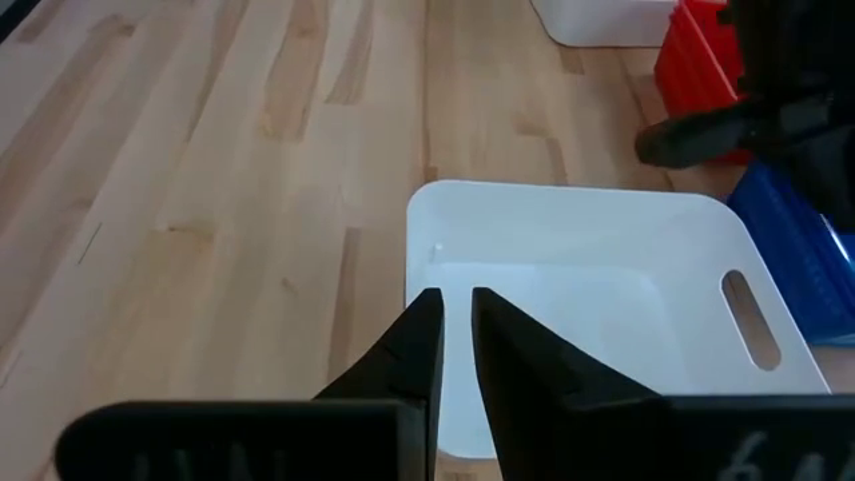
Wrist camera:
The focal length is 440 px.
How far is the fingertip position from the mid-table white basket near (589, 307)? about 21.1 centimeters
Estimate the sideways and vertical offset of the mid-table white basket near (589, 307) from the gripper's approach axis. right 10.0 centimeters / down 9.2 centimeters
